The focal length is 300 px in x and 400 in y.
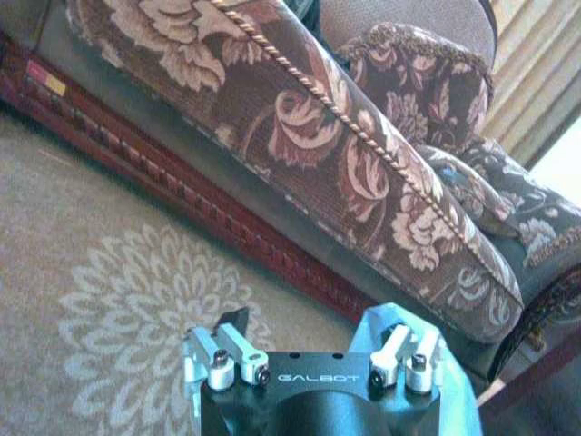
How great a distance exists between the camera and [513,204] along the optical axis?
1.132 m

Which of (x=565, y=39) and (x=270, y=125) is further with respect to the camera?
(x=565, y=39)

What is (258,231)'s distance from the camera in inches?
28.02

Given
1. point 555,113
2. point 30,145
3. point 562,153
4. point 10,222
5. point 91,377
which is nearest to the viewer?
point 91,377

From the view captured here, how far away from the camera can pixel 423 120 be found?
1.283 metres

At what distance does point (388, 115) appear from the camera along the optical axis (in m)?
1.202

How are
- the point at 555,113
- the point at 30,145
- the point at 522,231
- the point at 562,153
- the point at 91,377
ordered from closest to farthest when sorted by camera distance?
the point at 91,377 < the point at 30,145 < the point at 522,231 < the point at 562,153 < the point at 555,113

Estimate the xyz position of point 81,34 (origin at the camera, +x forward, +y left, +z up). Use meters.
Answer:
(0.452, 0.330, 0.217)

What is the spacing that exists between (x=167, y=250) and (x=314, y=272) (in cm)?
36.6

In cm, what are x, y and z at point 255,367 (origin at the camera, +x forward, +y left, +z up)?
(13.1, 1.8, -4.9)

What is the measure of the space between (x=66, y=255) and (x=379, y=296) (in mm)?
755

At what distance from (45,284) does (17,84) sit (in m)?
0.270

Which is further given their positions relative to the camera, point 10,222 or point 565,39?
point 565,39

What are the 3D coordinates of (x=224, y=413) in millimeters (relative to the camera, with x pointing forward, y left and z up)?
(117, 28, -57)

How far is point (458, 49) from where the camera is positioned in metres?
1.286

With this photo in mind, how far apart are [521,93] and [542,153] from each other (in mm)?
406

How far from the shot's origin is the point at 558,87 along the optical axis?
239.0 cm

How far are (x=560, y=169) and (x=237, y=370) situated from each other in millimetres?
2831

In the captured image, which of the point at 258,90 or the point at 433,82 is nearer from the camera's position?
the point at 258,90

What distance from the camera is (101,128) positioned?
0.558 m

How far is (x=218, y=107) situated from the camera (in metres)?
0.507

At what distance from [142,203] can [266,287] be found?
1.177 feet

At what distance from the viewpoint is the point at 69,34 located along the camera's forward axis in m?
0.502
